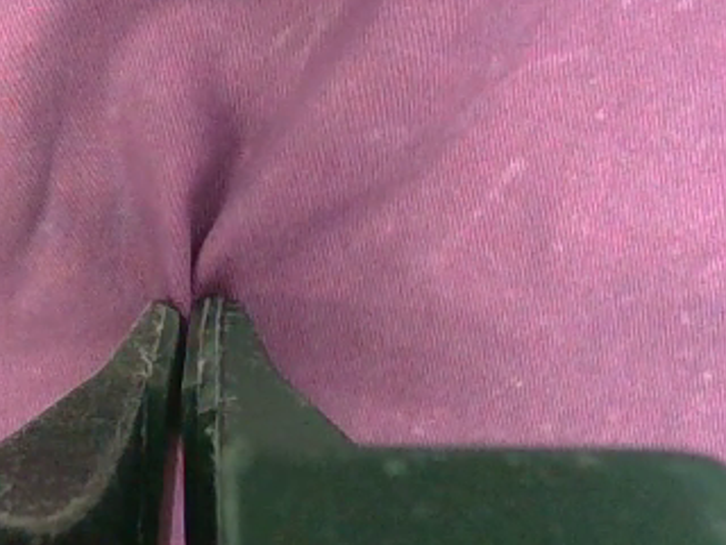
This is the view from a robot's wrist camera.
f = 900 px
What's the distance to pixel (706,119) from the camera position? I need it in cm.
about 14.0 cm
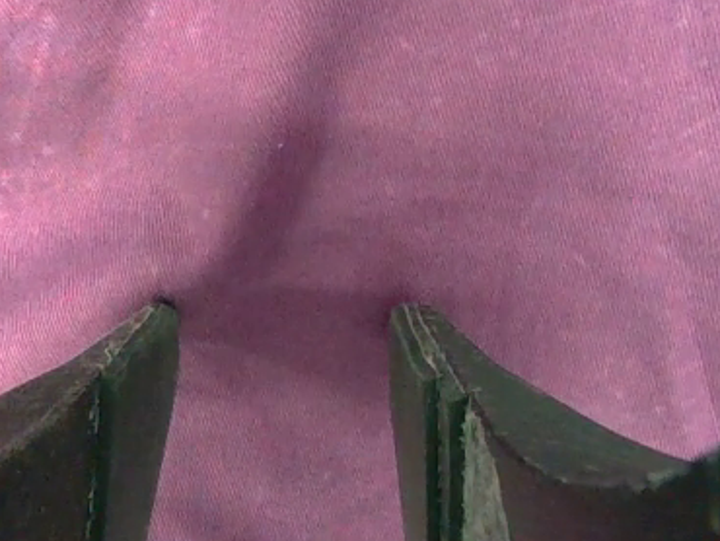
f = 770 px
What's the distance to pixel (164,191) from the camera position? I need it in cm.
about 14.5 cm
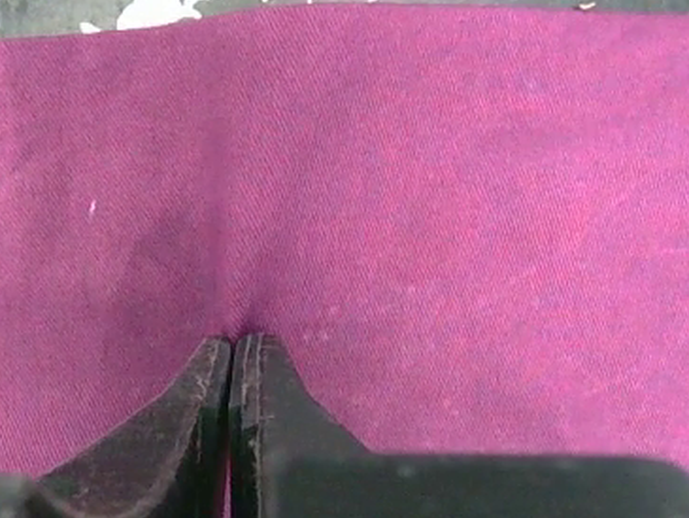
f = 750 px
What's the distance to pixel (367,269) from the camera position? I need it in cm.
about 14.4 cm
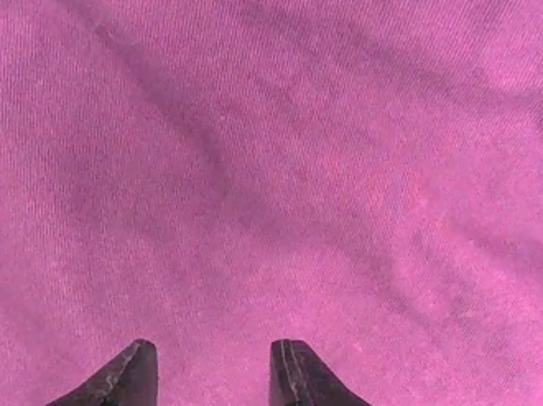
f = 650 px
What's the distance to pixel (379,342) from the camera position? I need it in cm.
about 19.1 cm
